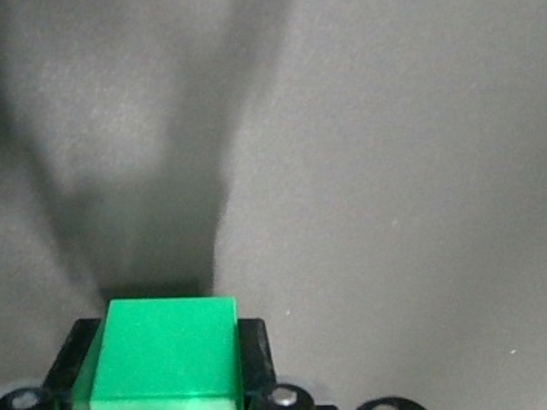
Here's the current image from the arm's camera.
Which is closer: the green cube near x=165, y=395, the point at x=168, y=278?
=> The green cube near x=165, y=395.
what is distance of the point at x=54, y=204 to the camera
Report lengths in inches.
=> 6.2 in.
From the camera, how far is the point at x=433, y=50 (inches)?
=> 6.4 in.
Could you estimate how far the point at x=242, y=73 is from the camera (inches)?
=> 5.9 in.
